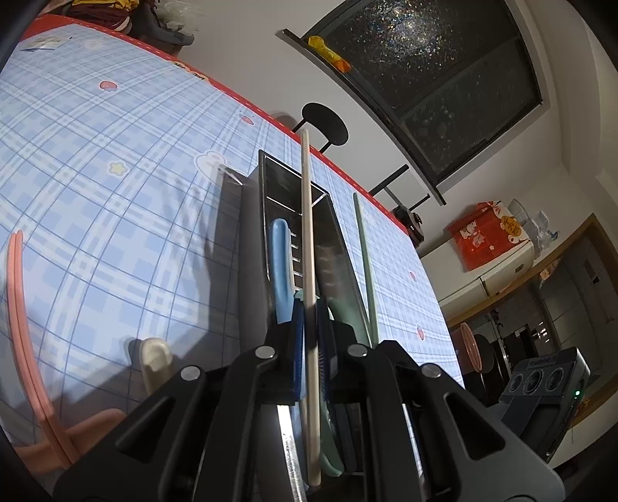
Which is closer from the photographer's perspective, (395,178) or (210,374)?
(210,374)

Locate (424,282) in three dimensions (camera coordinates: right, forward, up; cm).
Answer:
(28.4, 53.3, -8.6)

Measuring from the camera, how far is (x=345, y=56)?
919 millimetres

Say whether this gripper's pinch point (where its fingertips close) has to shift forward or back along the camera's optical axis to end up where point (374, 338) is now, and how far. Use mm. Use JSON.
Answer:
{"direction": "forward", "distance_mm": 36}

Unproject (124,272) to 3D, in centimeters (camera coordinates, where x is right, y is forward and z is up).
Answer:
(-10.4, 10.4, -1.4)

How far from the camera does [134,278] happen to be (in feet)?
0.35

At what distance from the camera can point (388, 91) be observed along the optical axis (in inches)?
42.92

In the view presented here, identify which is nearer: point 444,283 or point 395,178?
point 395,178

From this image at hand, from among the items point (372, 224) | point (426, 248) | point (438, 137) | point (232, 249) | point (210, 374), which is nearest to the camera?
point (210, 374)

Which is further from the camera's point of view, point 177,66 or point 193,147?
point 177,66

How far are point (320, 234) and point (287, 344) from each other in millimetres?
167

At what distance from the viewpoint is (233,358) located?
126 mm

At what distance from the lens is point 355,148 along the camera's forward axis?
124.7cm

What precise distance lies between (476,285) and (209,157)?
5.911ft

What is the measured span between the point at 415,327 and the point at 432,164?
5.186 feet

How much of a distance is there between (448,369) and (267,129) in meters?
0.56

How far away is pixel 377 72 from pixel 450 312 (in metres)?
1.81

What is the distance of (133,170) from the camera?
0.454 feet

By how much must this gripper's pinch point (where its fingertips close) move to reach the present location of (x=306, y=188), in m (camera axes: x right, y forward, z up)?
(-0.001, 0.012, 0.071)

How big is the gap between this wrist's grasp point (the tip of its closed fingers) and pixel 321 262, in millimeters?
101

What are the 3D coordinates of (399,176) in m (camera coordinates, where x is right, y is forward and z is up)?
(0.581, 1.410, 0.457)

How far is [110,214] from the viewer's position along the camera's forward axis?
4.35 inches

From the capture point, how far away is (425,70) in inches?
38.45

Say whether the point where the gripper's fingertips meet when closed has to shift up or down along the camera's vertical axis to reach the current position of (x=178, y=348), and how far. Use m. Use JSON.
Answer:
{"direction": "down", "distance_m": 0.019}

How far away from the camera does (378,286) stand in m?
0.33

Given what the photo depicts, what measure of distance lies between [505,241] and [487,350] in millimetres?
862

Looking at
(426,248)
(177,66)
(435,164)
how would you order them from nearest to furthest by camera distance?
(177,66) < (435,164) < (426,248)
